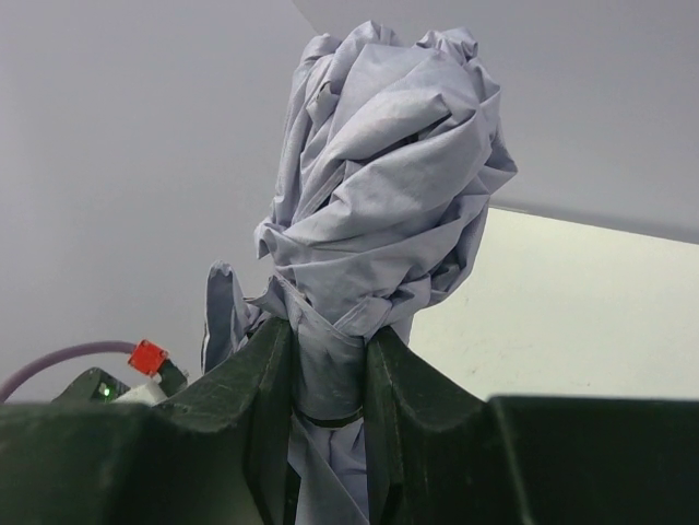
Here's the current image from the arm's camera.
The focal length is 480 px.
front-most of point (42, 384), point (600, 348)	point (600, 348)
greater camera distance (point (605, 158), point (600, 78))	point (605, 158)
point (131, 133) depth from viewpoint	68.8 centimeters
viewer distance to point (98, 146)	67.0 centimeters
range point (131, 133) to point (600, 78)	61.6 centimeters
point (69, 374) observed depth	72.1 centimeters
